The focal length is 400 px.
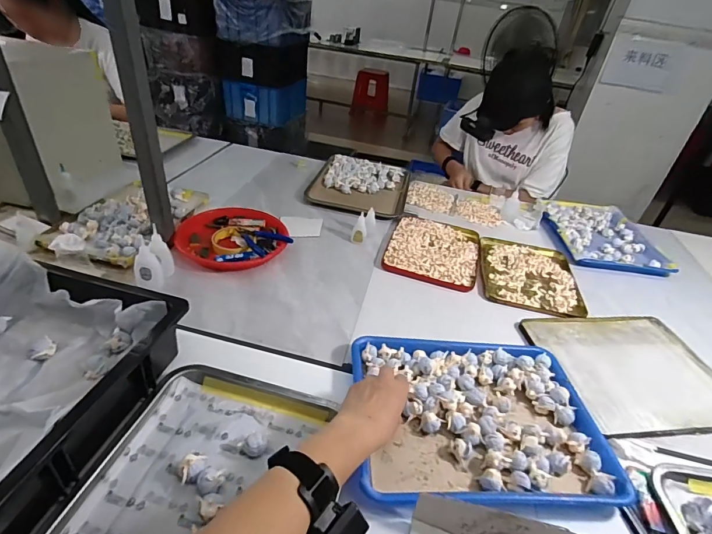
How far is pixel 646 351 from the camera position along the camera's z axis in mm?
683

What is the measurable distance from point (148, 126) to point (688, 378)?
0.978 meters

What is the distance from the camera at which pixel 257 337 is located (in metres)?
0.632

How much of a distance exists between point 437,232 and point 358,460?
2.110ft

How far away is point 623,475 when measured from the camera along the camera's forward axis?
474 millimetres

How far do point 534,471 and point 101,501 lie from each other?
485 millimetres

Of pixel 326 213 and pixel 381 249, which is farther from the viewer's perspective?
pixel 326 213

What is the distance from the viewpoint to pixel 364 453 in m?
0.402

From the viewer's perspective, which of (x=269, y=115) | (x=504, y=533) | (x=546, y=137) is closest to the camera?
(x=504, y=533)

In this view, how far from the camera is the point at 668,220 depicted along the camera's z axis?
86.31 inches

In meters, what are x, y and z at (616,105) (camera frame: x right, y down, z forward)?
(1.169, -0.725, 1.780)

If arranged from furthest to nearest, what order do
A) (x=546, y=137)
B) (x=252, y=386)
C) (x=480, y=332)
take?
(x=546, y=137), (x=480, y=332), (x=252, y=386)

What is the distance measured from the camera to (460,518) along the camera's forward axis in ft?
1.367

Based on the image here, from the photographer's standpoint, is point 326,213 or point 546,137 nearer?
point 326,213

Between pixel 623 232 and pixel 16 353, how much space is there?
4.111 ft

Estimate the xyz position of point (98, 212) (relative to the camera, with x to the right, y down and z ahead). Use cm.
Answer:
(-57.7, -12.2, 88.7)

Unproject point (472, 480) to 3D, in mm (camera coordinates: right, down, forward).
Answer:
(140, 256, 475)

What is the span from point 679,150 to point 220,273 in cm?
197.9

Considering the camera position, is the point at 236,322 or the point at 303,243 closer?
the point at 236,322

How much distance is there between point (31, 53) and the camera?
0.946 metres

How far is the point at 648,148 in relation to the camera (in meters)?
1.774

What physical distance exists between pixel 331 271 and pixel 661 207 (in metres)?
2.060

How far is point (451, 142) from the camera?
1387mm
